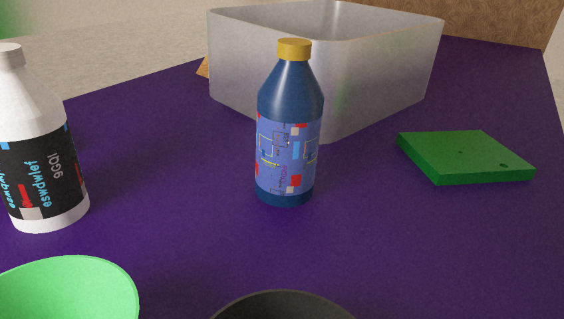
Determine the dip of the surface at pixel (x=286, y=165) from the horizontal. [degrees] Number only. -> 90
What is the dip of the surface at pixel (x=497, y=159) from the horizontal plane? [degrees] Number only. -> 0
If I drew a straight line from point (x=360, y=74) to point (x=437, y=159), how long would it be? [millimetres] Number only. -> 145
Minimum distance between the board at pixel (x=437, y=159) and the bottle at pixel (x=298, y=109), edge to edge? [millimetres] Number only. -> 146
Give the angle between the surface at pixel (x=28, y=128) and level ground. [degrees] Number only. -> 90
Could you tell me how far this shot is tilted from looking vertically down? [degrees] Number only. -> 59
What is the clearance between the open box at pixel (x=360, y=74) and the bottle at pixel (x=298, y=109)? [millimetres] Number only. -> 83
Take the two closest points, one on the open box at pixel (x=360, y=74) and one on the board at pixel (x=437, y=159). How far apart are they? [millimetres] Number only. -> 56
